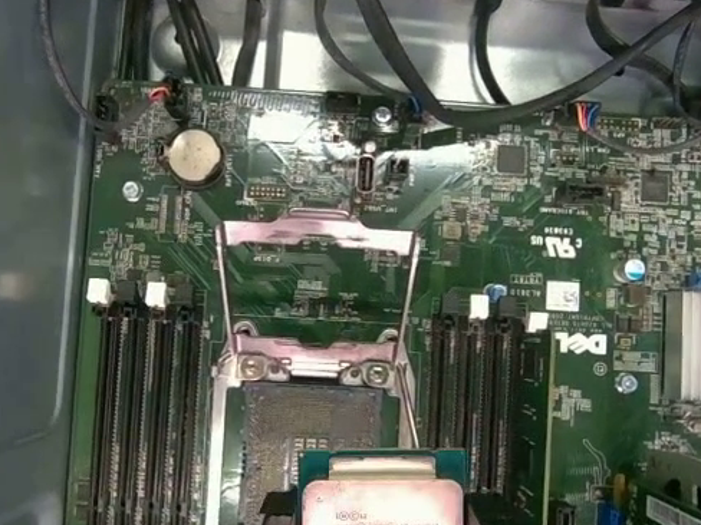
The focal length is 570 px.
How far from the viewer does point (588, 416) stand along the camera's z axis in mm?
217

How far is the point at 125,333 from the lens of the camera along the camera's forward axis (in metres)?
0.212

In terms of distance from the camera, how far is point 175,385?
213 mm

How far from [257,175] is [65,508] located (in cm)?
14.6

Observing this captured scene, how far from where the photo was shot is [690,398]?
0.208m

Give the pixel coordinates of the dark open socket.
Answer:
(308, 439)

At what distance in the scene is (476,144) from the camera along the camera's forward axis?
0.228 meters

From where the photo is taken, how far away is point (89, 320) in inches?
8.38

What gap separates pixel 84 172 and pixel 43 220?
0.032m

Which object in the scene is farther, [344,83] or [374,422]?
[344,83]

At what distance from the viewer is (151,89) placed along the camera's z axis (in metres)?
0.226

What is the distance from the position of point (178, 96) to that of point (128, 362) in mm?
101

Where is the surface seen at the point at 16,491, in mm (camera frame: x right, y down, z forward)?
(-109, 74, 179)

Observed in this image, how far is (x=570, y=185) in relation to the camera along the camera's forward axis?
0.220 meters

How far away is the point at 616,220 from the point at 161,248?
0.179 metres

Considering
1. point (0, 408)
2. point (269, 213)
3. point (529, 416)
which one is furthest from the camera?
point (269, 213)

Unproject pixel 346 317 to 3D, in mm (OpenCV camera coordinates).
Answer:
(-1, 21, 219)
